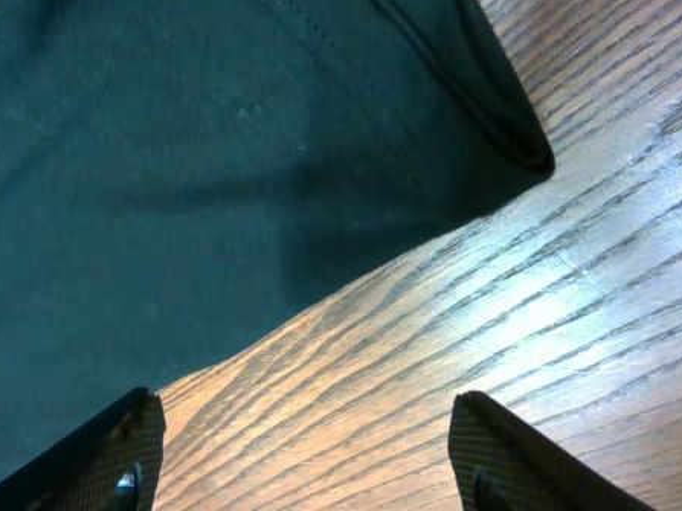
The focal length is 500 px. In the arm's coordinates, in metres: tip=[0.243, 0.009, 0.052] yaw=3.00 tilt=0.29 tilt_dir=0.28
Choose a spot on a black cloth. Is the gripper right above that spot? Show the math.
Black cloth: pixel (145, 142)
Going straight down, the gripper lands at: (359, 254)
Gap right in the picture: about -0.065 m
Gap up in the picture: about 0.028 m
Picture right, in the arm's axes = (cos(yaw), sin(yaw)) = (cos(3.00), sin(3.00)) = (-0.990, 0.141)
Picture up, in the arm's axes = (-sin(yaw), cos(yaw)) = (-0.141, -0.990)
Move = gap right * picture right + gap up * picture up = -0.065 * (-0.990, 0.141) + 0.028 * (-0.141, -0.990) = (0.060, -0.037) m
Target = tip + move = (0.243, 0.009) + (0.060, -0.037) = (0.303, -0.028) m
Distance to move = sqrt(0.060^2 + (-0.037)^2) = 0.070 m
Lined up (within 0.02 m)? 0.070 >= 0.02, so no
